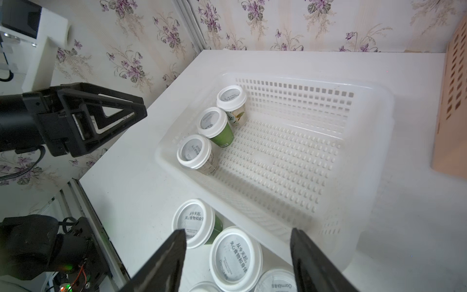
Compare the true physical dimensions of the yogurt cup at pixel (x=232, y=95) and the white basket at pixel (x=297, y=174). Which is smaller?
The yogurt cup.
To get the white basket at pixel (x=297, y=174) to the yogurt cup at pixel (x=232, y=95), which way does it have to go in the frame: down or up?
Up.
